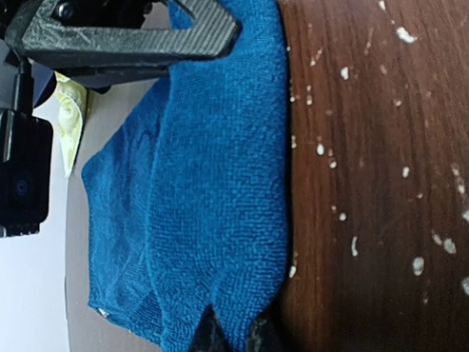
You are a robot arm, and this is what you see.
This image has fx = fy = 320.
- Give the straight-line distance between the blue cloth at (185,186) and the tool tip.
- 46 mm
